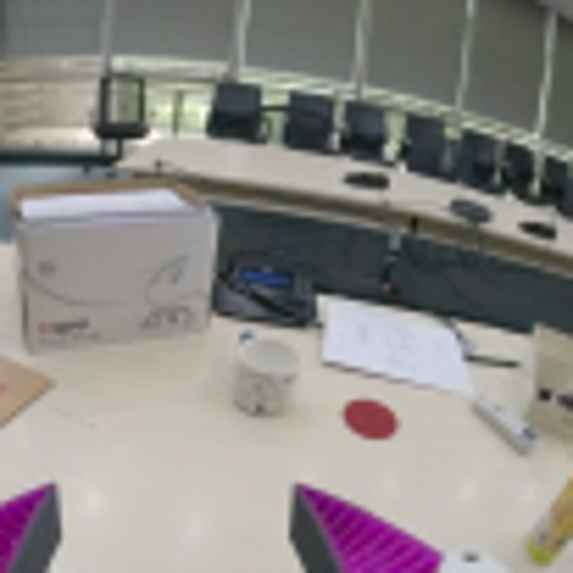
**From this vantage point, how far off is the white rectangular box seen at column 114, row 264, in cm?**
70.6

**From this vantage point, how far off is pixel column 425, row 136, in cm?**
496.3

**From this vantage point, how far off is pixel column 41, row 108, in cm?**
473.6

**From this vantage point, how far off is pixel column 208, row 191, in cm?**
198.8

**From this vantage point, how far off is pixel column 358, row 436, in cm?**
68.8

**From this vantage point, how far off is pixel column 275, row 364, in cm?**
74.5

